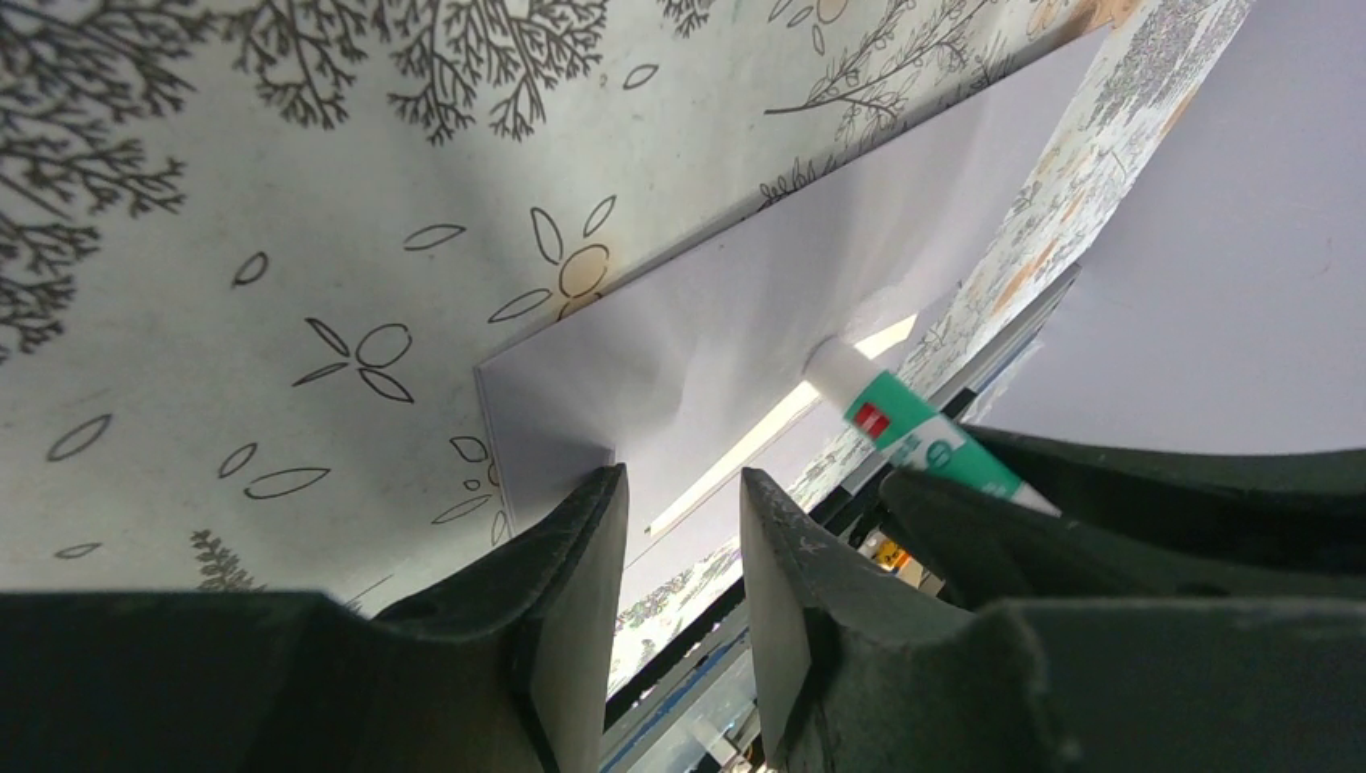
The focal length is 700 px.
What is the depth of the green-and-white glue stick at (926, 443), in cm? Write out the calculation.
True size ~ 1.7 cm
Endpoints: (908, 466), (947, 419)
Apparent size = sqrt((947 - 908)**2 + (466 - 419)**2) = 61 px
Distance = focal length * true size / apparent size = 700 * 1.7 / 61 = 19.5 cm
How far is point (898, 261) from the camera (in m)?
0.202
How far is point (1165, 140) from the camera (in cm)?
54.6
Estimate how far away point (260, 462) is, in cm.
8.0
